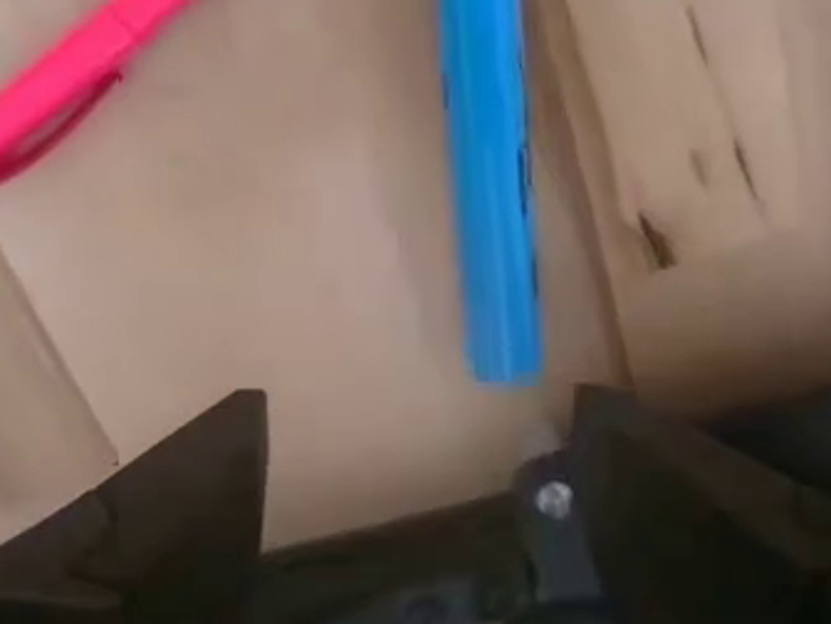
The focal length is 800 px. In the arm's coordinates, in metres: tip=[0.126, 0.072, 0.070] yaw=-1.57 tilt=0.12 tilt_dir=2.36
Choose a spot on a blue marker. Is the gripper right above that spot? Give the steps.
Blue marker: pixel (490, 107)
Going straight down, the gripper lands at: (425, 203)
Offset right in the picture ≈ 0.012 m
Offset up in the picture ≈ 0.026 m
Picture right, in the arm's axes = (cos(yaw), sin(yaw)) = (cos(-1.57), sin(-1.57)) = (0.001, -1.000)
Picture up, in the arm's axes = (-sin(yaw), cos(yaw)) = (1.000, 0.001)
Move = offset right * picture right + offset up * picture up = 0.012 * (0.001, -1.000) + 0.026 * (1.000, 0.001) = (0.026, -0.012) m
New position = tip + move = (0.126, 0.072) + (0.026, -0.012) = (0.152, 0.060) m
Distance to move = sqrt(0.026^2 + (-0.012)^2) = 0.029 m
Lined up (within 0.02 m)? 0.029 >= 0.02, so no
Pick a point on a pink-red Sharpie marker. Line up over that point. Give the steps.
Pink-red Sharpie marker: pixel (35, 112)
Going straight down, the gripper lands at: (425, 203)
Offset right in the picture ≈ -0.087 m
Offset up in the picture ≈ 0.022 m
Picture right, in the arm's axes = (cos(yaw), sin(yaw)) = (cos(-1.57), sin(-1.57)) = (0.001, -1.000)
Picture up, in the arm's axes = (-sin(yaw), cos(yaw)) = (1.000, 0.001)
Move = offset right * picture right + offset up * picture up = -0.087 * (0.001, -1.000) + 0.022 * (1.000, 0.001) = (0.022, 0.087) m
New position = tip + move = (0.126, 0.072) + (0.022, 0.087) = (0.148, 0.159) m
Distance to move = sqrt(0.022^2 + 0.087^2) = 0.090 m
Already lined up (within 0.02 m)? 0.090 >= 0.02, so no
